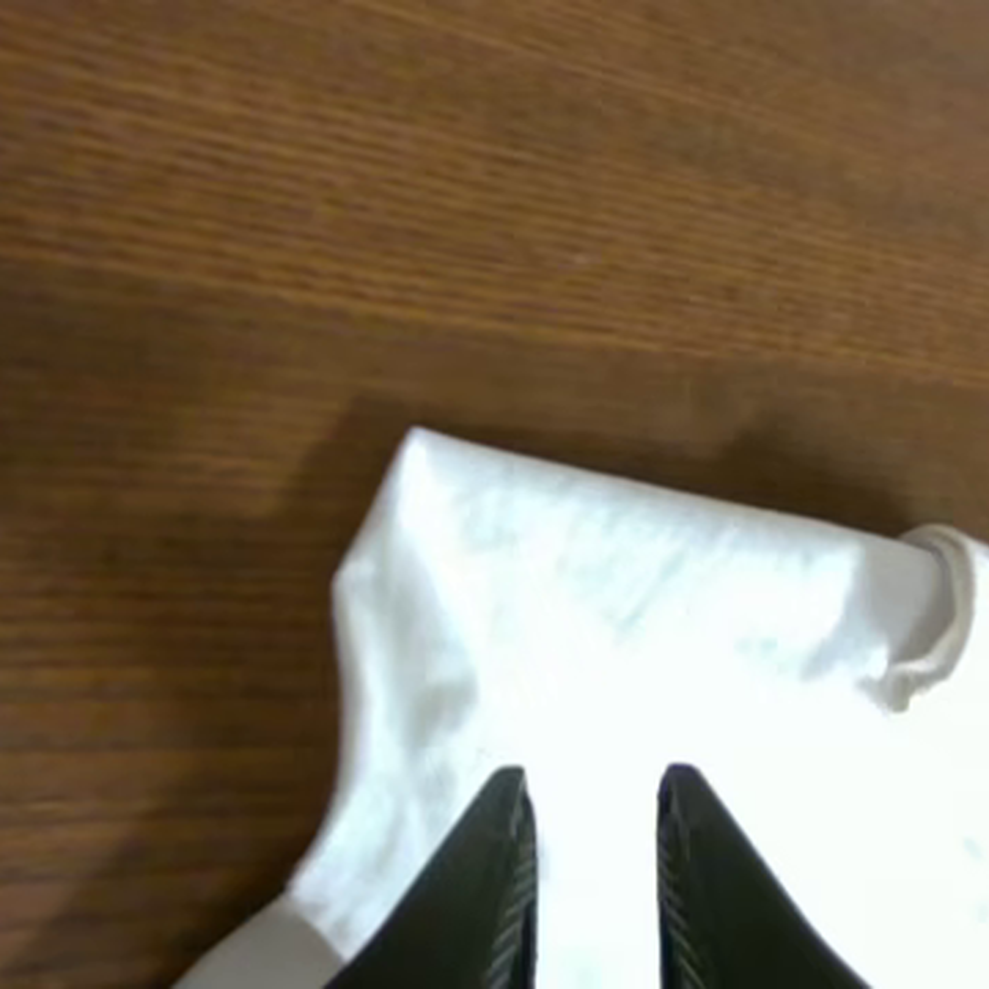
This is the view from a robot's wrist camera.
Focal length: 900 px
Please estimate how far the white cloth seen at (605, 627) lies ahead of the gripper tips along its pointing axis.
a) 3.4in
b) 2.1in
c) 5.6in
b
